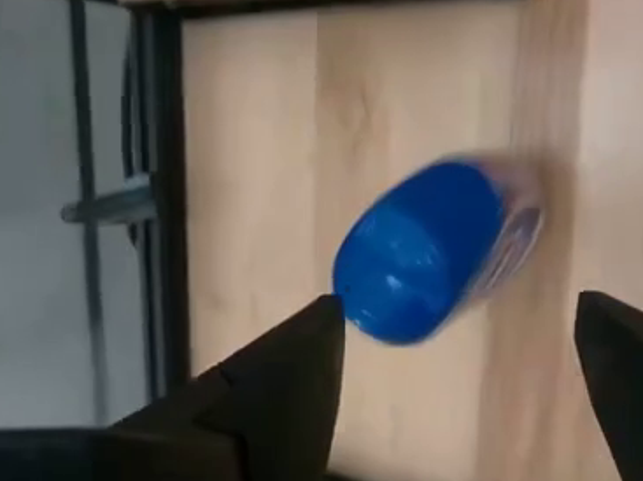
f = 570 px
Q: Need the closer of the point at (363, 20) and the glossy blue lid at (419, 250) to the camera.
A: the glossy blue lid at (419, 250)
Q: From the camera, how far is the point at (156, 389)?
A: approximately 0.378 m
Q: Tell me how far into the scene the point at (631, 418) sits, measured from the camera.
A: approximately 0.080 m
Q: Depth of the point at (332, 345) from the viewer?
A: approximately 0.094 m
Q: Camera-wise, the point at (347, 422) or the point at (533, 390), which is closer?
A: the point at (533, 390)
